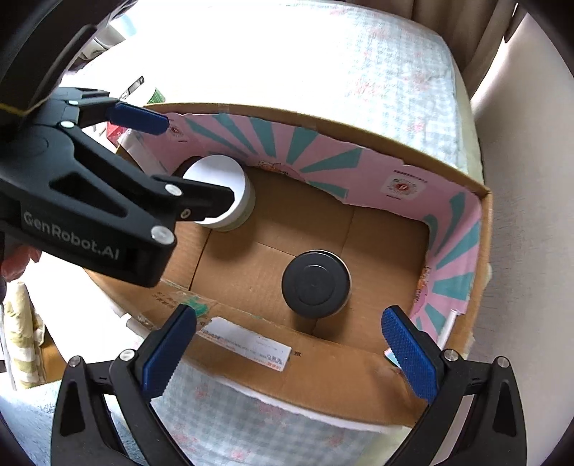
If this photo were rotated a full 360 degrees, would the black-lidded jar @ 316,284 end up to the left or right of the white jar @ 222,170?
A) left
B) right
B)
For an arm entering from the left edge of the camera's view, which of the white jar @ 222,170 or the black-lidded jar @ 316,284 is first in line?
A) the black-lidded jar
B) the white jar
B)
